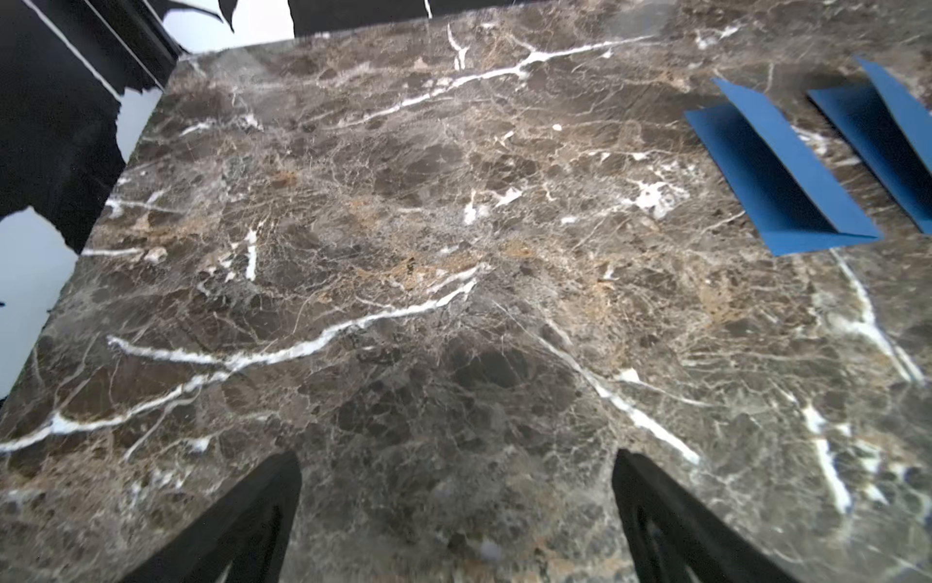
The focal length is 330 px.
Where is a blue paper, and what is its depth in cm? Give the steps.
Pixel: (804, 213)
Edge pixels: (712, 107), (831, 247)
Size in pixels = sqrt((831 - 712)^2 + (247 - 107)^2) = 184 px
Actual size: about 11.5 cm
Distance from the camera = focal length * actual size / size in pixels = 330 * 11.5 / 184 = 20.6 cm
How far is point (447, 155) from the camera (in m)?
0.24
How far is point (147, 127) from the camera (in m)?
0.28
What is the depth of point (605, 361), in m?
0.17
